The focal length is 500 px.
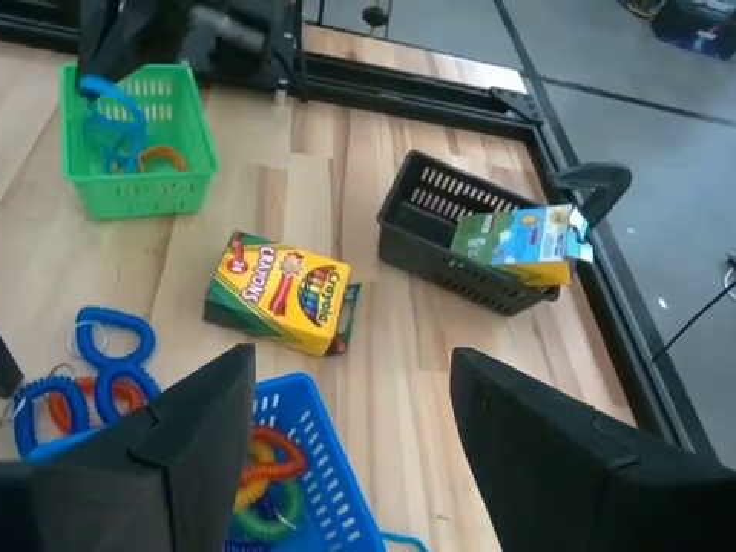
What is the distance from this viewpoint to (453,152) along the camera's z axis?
0.590m

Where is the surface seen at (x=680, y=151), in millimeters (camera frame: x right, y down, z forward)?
(1545, -623, 2644)

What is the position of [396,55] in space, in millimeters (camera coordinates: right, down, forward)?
(37, -301, 687)

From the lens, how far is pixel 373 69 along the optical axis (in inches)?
24.46

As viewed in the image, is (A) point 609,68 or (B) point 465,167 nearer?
(B) point 465,167

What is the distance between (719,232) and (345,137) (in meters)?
2.273

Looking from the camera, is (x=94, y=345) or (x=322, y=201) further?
(x=322, y=201)

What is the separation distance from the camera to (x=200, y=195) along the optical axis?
1.309 feet

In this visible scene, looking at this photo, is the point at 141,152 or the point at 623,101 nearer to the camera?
the point at 141,152

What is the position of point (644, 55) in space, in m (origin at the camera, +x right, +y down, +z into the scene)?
(1.754, -1.406, 3.364)

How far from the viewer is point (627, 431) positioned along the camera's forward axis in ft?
0.235

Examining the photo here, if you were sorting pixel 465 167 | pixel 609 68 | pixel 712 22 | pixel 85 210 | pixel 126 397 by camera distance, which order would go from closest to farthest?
pixel 126 397
pixel 85 210
pixel 465 167
pixel 609 68
pixel 712 22

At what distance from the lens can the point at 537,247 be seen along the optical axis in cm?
40.6

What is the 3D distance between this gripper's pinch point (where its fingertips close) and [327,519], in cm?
21.4

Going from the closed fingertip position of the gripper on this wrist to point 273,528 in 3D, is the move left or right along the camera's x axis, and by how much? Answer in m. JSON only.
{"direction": "left", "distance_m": 0.051}

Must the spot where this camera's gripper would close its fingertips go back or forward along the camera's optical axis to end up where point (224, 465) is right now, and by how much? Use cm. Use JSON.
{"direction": "back", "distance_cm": 3.0}

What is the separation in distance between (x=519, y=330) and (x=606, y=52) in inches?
133.97

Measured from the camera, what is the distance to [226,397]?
79 mm

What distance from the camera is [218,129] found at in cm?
49.7

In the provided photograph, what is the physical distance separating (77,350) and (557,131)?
2.487 meters

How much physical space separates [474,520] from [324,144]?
1.241 feet

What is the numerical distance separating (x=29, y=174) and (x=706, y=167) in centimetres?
296.1

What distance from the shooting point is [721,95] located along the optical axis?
3.257 m

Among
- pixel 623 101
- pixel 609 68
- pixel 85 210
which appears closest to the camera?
pixel 85 210

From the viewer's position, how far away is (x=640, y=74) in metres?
3.137

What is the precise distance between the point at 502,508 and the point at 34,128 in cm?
50.6

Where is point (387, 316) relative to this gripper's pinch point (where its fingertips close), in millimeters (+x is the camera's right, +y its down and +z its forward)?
(15, 14, 302)
